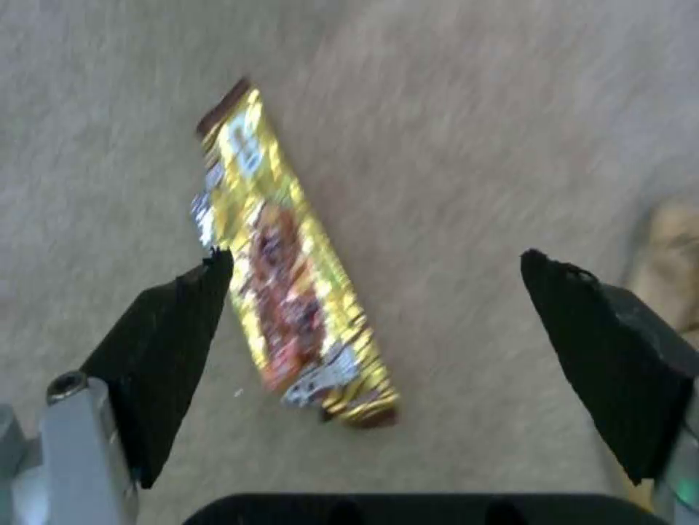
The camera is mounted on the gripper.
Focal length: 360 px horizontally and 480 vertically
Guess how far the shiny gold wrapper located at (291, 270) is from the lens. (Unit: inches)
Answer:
That's 10.0in.
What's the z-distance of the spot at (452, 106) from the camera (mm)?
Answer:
Looks like 291mm.
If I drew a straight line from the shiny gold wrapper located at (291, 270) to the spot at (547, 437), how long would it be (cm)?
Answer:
It's about 20.0cm.
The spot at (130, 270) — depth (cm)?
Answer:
Roughly 24.7cm.
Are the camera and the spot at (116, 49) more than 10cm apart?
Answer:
Yep.
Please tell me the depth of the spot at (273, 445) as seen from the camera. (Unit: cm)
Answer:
It's about 23.4cm away.
